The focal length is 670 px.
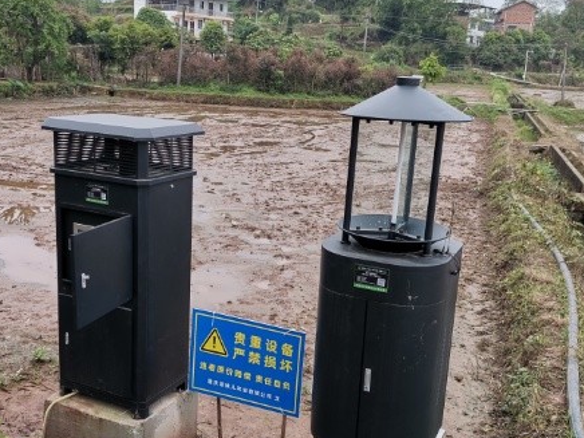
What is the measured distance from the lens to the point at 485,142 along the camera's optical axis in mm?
21398

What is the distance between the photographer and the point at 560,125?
26376 millimetres

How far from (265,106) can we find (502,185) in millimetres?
22062

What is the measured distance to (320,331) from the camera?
122 inches

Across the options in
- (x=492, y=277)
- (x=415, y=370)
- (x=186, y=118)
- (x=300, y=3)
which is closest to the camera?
(x=415, y=370)

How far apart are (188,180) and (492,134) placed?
20389 millimetres

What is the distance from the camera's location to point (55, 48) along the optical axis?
3172 centimetres

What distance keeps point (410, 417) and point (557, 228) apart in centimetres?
747

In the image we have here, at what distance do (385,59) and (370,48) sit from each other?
6110 mm

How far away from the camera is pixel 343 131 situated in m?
24.5

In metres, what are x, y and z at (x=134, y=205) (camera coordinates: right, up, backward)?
(-0.79, 0.07, -3.34)

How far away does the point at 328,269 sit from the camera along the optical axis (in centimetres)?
298

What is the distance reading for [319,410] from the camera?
124 inches

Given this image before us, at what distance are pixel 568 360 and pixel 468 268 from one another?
342 centimetres

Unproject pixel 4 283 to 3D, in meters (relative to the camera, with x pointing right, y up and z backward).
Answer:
(-3.05, -0.68, -6.94)

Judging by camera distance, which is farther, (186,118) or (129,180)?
(186,118)

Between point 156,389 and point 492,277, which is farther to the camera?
point 492,277

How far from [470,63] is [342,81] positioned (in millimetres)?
25915

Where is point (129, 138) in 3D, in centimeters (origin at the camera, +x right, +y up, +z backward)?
(-80, 39, -326)

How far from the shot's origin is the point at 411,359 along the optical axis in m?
2.92

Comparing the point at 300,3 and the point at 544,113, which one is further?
the point at 300,3

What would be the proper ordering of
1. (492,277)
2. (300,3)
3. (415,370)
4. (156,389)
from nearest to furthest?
(415,370)
(156,389)
(492,277)
(300,3)

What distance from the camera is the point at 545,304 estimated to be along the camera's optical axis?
6.35 meters
